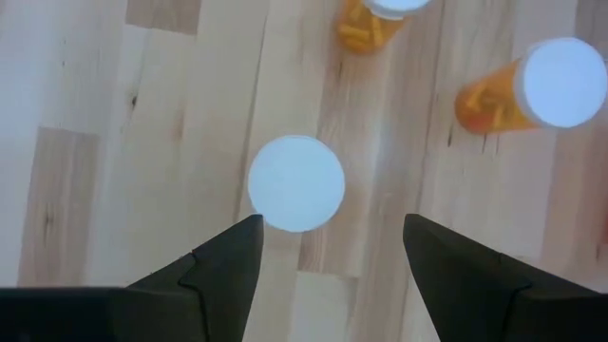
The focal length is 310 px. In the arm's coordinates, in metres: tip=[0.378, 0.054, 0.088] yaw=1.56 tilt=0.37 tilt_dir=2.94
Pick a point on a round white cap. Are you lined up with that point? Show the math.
Round white cap: at (296, 172)
Going straight down, the gripper lands at: (322, 213)
Gap right in the image ≈ -0.012 m
Gap up in the image ≈ 0.019 m
Image right, in the arm's axes = (cos(yaw), sin(yaw)) = (cos(1.56), sin(1.56)) = (0.011, 1.000)
Image up, in the arm's axes = (-sin(yaw), cos(yaw)) = (-1.000, 0.011)
Move = gap right × image right + gap up × image up = -0.012 × (0.011, 1.000) + 0.019 × (-1.000, 0.011) = (-0.019, -0.012) m
Goal = tip + move = (0.378, 0.054) + (-0.019, -0.012) = (0.359, 0.042) m
Distance to move = √((-0.019)² + (-0.012)²) = 0.022 m
Lined up (within 0.02 m)? 0.022 ≥ 0.02, so no
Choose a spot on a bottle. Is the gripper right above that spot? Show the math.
Bottle: at (545, 91)
Going straight down, the gripper lands at: (322, 213)
Gap right in the image ≈ 0.110 m
Gap up in the image ≈ 0.059 m
Image right, in the arm's axes = (cos(yaw), sin(yaw)) = (cos(1.56), sin(1.56)) = (0.011, 1.000)
Image up, in the arm's axes = (-sin(yaw), cos(yaw)) = (-1.000, 0.011)
Move = gap right × image right + gap up × image up = 0.110 × (0.011, 1.000) + 0.059 × (-1.000, 0.011) = (-0.058, 0.111) m
Goal = tip + move = (0.378, 0.054) + (-0.058, 0.111) = (0.320, 0.165) m
Distance to move = √((-0.058)² + 0.111²) = 0.125 m
Lined up (within 0.02 m)? 0.125 ≥ 0.02, so no
